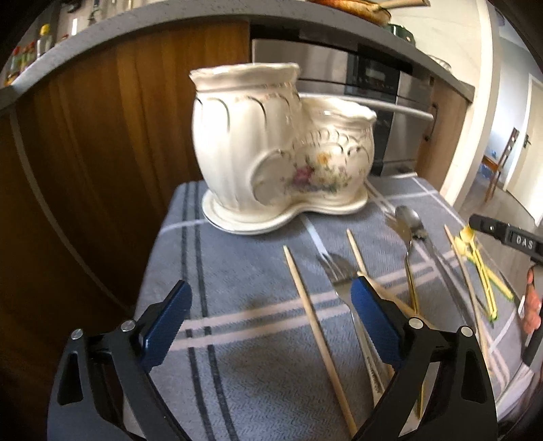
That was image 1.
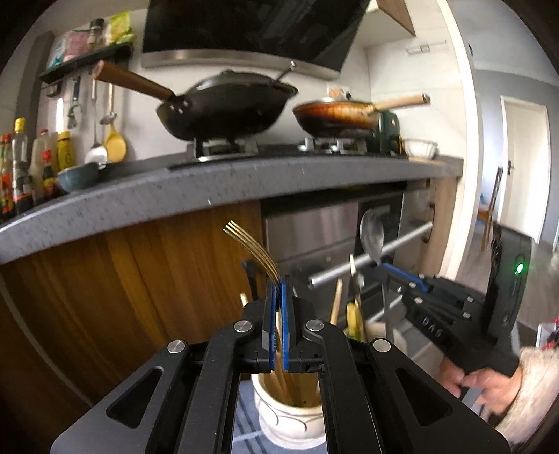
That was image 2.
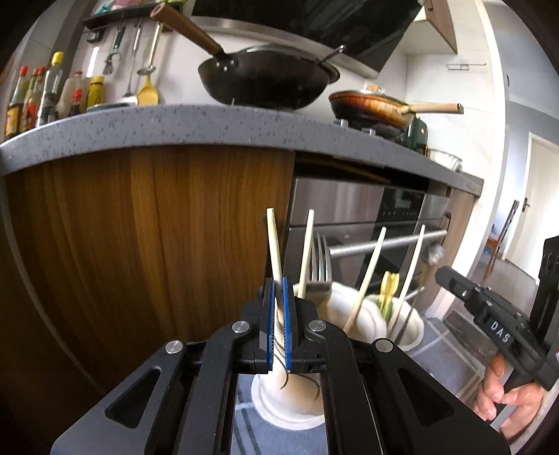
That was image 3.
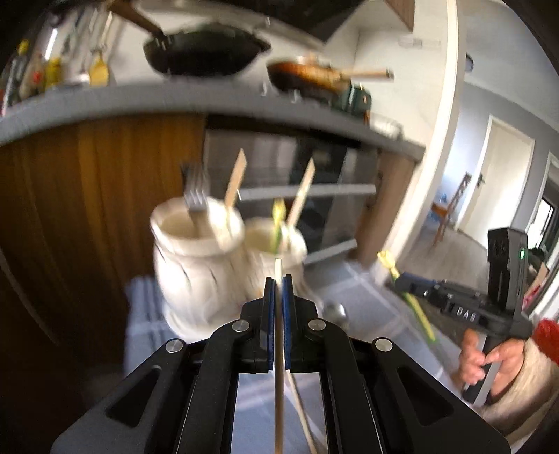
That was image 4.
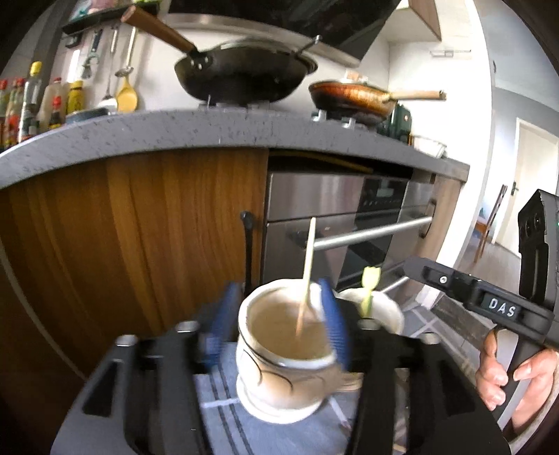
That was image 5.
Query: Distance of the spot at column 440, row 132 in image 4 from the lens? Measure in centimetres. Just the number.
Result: 74.1
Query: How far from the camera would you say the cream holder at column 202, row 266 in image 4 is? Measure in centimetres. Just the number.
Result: 16.6
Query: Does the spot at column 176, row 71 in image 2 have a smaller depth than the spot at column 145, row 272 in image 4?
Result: no
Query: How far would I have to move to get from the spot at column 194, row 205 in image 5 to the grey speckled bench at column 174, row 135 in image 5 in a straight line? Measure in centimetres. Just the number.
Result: 9.8
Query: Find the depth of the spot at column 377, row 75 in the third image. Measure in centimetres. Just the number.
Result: 78.8
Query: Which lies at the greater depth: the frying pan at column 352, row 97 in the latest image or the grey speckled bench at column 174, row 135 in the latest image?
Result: frying pan
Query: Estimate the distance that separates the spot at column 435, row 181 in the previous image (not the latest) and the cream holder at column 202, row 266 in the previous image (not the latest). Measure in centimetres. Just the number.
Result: 120.9
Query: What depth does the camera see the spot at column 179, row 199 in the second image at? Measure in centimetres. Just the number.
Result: 21.2
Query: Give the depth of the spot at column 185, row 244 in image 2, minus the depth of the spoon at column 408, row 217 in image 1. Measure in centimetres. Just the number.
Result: 4.4
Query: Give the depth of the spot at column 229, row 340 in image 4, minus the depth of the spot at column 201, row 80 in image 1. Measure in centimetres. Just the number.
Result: -4.1
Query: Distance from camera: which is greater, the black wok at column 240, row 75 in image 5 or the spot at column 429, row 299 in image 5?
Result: spot at column 429, row 299 in image 5
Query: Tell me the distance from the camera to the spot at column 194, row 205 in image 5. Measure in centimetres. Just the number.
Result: 26.1
